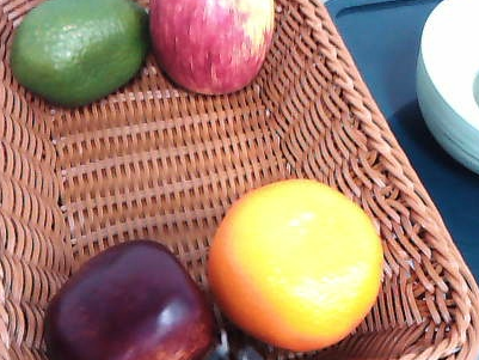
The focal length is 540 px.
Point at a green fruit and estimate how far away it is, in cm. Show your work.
Pixel: (81, 43)
Edge pixels: (17, 77), (146, 12)
Span in the image = √((146 − 17)² + (77 − 12)²) = 144 px
Physical span ≈ 8.0 cm
Distance from the camera = focal length × physical span ÷ span in the image = 540 × 8.0 ÷ 144 = 30.0 cm
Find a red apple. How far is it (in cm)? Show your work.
Pixel: (212, 2)
Edge pixels: (149, 18), (273, 25)
Span in the image = √((273 − 149)² + (25 − 18)²) = 124 px
Physical span ≈ 6.8 cm
Distance from the camera = focal length × physical span ÷ span in the image = 540 × 6.8 ÷ 124 = 29.6 cm
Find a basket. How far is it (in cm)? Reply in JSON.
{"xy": [153, 160], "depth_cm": 30.8}
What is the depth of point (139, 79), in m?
0.340
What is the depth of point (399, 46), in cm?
38.7
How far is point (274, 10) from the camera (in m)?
0.301
